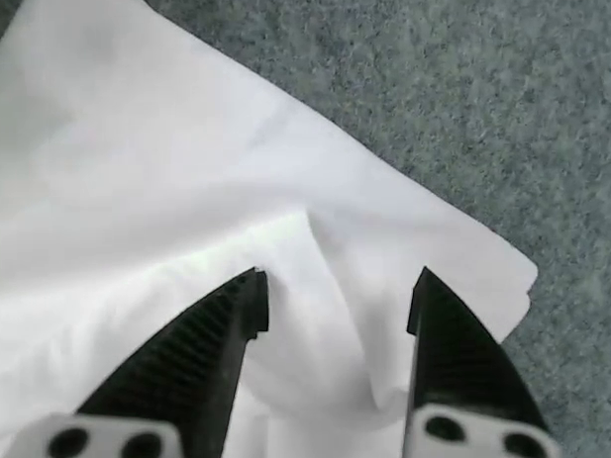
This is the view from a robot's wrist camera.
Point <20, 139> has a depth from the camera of 0.134 m.
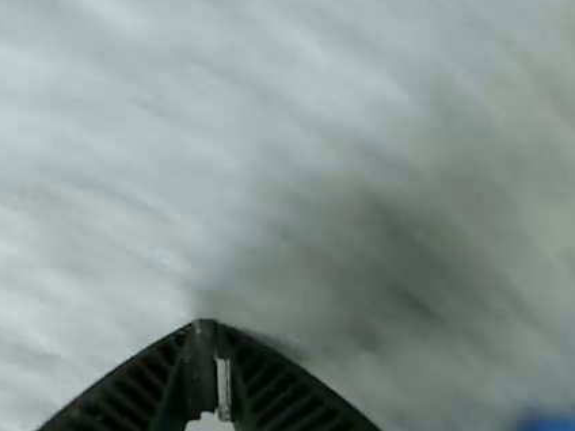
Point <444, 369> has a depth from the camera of 0.140 m.
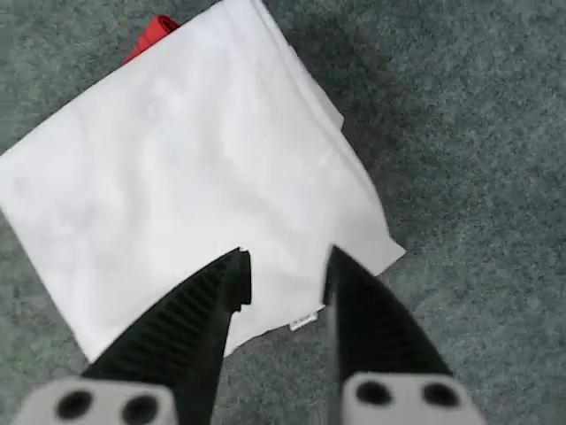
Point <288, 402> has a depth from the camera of 0.264 m.
